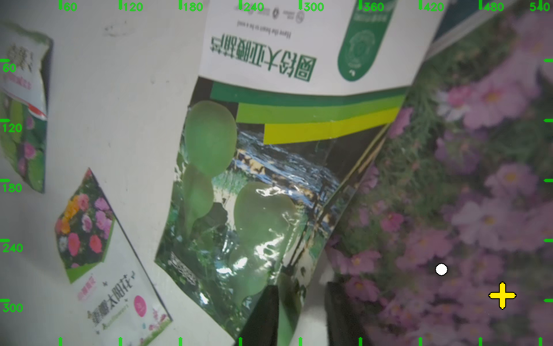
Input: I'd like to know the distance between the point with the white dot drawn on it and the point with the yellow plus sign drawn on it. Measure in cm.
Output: 2.0 cm
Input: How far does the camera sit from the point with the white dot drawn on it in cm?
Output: 7.7 cm
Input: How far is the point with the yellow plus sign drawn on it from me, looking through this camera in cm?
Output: 7.1 cm
